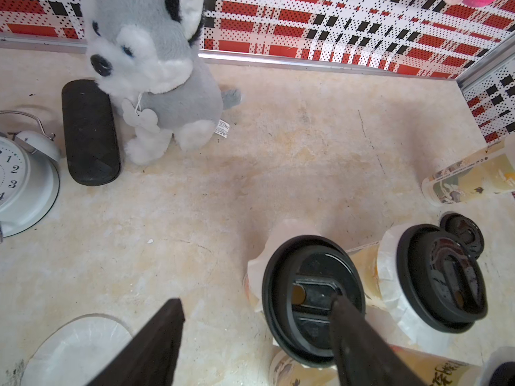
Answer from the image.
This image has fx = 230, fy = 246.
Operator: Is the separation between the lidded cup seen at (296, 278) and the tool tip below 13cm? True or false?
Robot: True.
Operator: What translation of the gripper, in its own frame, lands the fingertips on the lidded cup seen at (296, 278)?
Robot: Right 3.0cm / down 5.1cm / forward 5.9cm.
